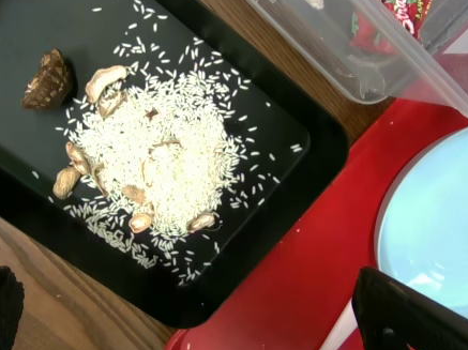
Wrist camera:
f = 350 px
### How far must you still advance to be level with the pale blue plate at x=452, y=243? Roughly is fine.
about 0.16 m

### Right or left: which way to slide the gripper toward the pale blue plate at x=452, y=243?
right

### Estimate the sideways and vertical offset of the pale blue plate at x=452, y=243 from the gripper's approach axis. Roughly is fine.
right 0.22 m, down 0.11 m

